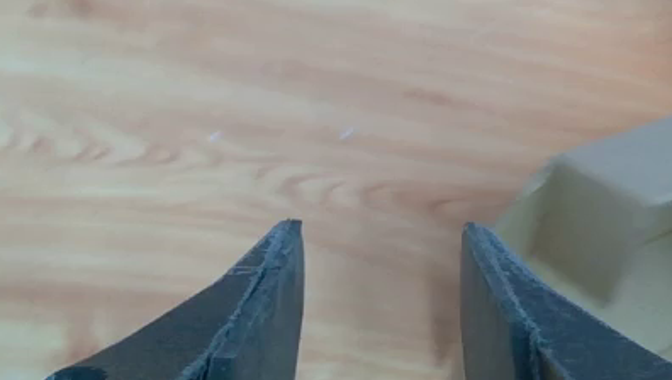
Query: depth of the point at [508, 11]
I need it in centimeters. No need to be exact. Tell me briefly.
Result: The camera is 45 centimetres from the point at [508, 11].
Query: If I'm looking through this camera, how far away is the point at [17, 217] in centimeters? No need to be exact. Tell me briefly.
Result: 30 centimetres or so.
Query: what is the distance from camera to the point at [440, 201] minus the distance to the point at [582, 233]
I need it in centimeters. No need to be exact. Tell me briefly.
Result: Roughly 10 centimetres farther from the camera.
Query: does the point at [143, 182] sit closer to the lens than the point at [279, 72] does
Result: yes
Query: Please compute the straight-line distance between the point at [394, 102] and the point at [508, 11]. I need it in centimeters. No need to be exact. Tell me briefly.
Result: Somewhere around 12 centimetres.
